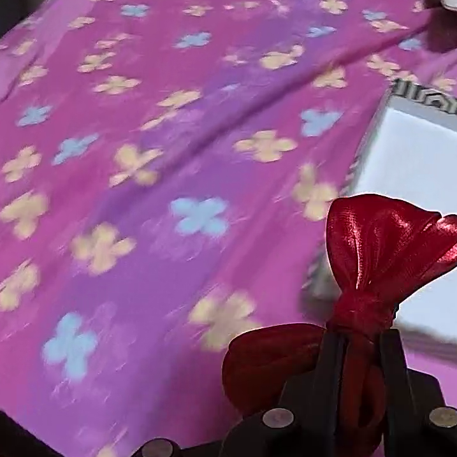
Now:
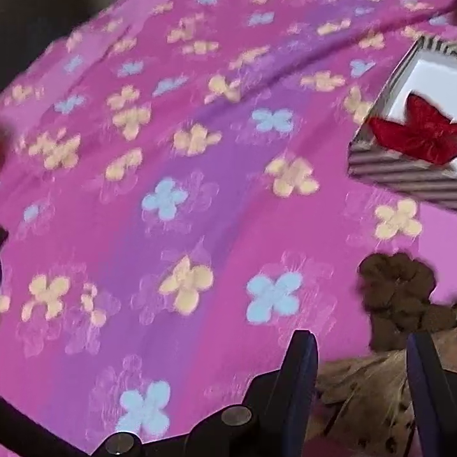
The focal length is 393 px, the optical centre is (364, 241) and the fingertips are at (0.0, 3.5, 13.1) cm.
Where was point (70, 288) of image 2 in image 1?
out of view
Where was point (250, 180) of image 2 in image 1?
[173, 321]
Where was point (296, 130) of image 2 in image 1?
[231, 236]
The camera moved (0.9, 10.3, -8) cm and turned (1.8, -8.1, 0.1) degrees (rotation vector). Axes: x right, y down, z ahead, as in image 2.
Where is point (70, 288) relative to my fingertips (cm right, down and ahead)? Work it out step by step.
Match in image 1: out of view, so can't triangulate
Depth by eye ≈ 22.9 cm
Right of the camera ≈ -21.7 cm
Down from the camera ≈ 3.4 cm
Offset = (right, down, depth) - fingertips = (-21.7, 3.4, 22.9) - (0.0, 3.5, 13.1) = (-21.7, -0.1, 9.8) cm
Between the fingers? no
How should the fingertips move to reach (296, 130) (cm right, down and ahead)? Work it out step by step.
Match in image 1: (231, 236)
Lens distortion: small
With the camera's turn undone = (231, 236) rotated by (-1.8, 8.1, -0.1) degrees = (290, 249)
Shift in y = 249 - 130 = 119 px
Pixels from centre = 249 - 241 = 8 px
Depth = (focal length · move down - pixels from centre · move ahead) / shift = (393 · 10.3 - 8 · (-8)) / 119 = (4047.9 - (-64)) / 119 = 4111.9 / 119 = 34.6 cm
Right of the camera ≈ -6.2 cm
Down from the camera ≈ -10.1 cm
Offset = (right, down, depth) - fingertips = (-6.2, -10.1, 34.6) - (0.0, 3.5, 13.1) = (-6.2, -13.6, 21.5) cm
Between the fingers? no
